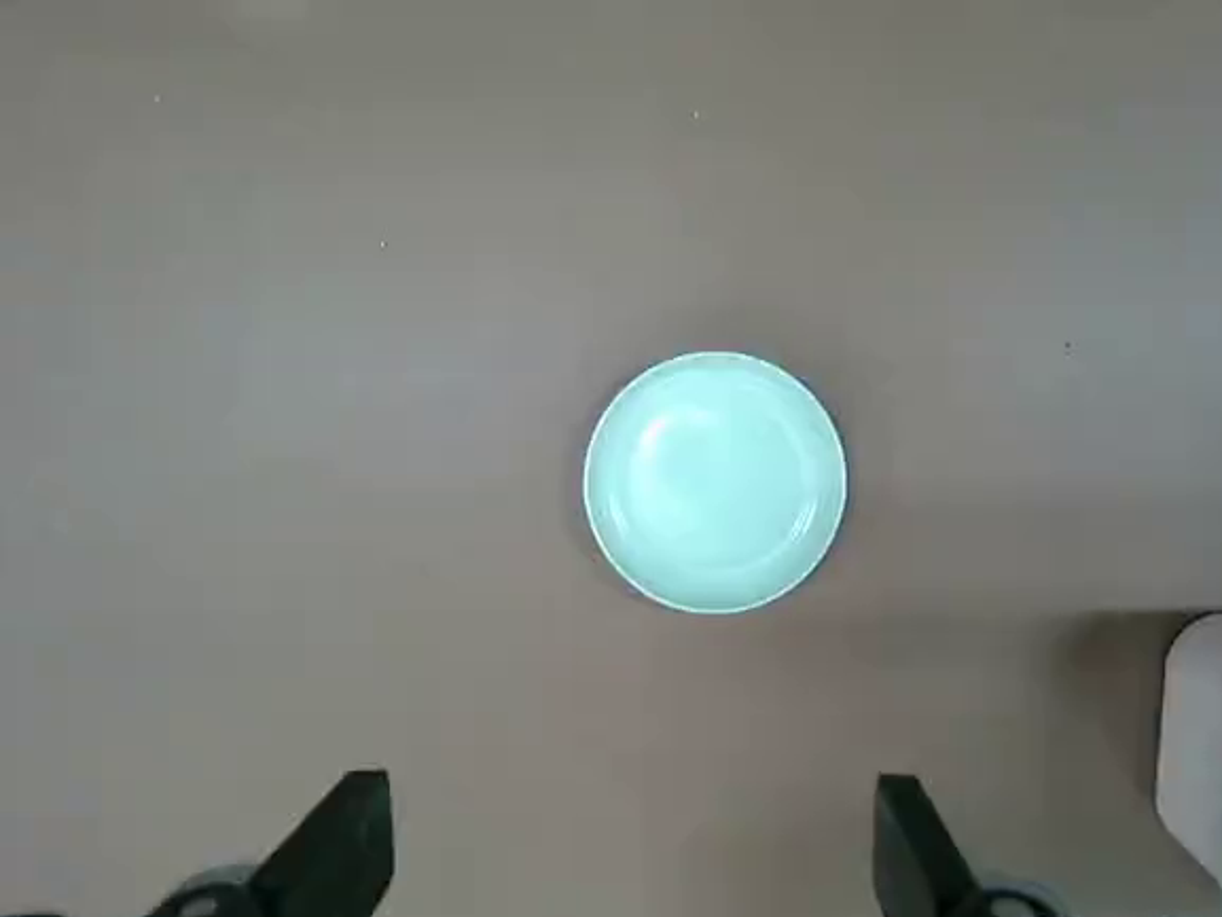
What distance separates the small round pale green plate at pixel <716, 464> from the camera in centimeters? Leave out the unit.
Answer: 63.6
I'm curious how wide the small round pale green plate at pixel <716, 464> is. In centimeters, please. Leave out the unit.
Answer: 20.1
